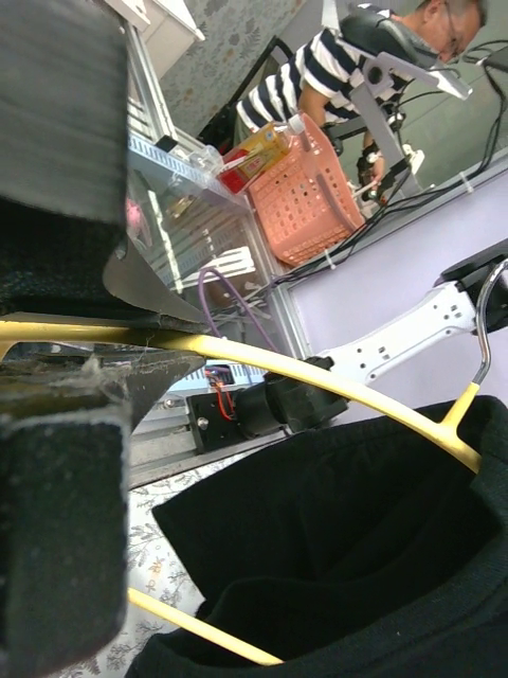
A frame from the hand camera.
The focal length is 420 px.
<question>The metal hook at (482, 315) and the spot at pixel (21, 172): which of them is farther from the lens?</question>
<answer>The metal hook at (482, 315).</answer>
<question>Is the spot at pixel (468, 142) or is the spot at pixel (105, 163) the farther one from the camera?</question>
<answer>The spot at pixel (468, 142).</answer>
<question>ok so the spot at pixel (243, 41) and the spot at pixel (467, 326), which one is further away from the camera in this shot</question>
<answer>The spot at pixel (243, 41).</answer>
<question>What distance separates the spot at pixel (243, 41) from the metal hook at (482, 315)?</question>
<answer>Approx. 215.6 centimetres.</answer>
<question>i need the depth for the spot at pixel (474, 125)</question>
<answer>Approx. 212.0 centimetres.</answer>
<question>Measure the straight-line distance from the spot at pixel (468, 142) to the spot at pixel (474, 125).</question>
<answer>Approx. 8.3 centimetres.</answer>
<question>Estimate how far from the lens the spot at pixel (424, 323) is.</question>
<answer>Approx. 49.2 centimetres.</answer>
